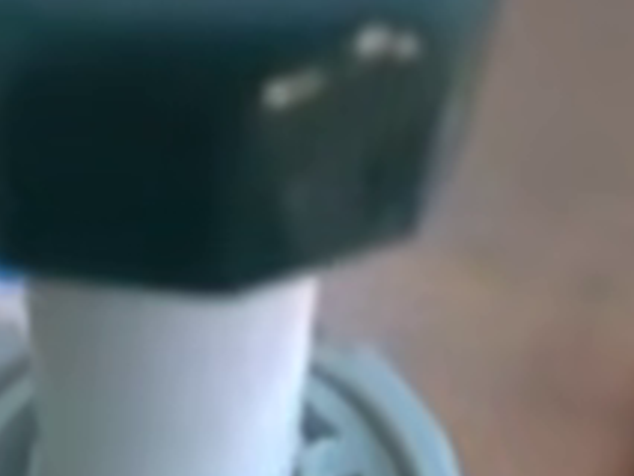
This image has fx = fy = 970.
Along the viewing direction, how far away is the spot at (513, 358)? 0.384 m
So is the spot at (436, 340) further from the camera than 0.9 m, would you say? Reply YES or NO. NO
Between the spot at (608, 367) and the spot at (483, 129), how far is it? 0.109 m
what is distance of the spot at (364, 281) to the camera 0.352 m
Say the depth of the spot at (611, 444). 0.410 m
Give me the range from the camera to the spot at (370, 331). 0.355 m
what depth is the spot at (608, 367) at 0.405 m
